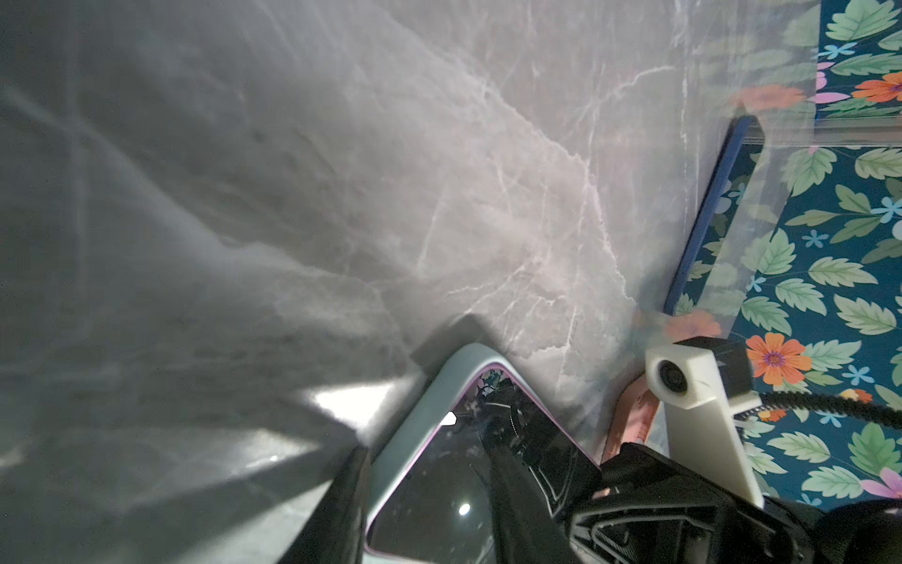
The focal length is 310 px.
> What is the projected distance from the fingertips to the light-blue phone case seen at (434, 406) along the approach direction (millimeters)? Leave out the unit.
12
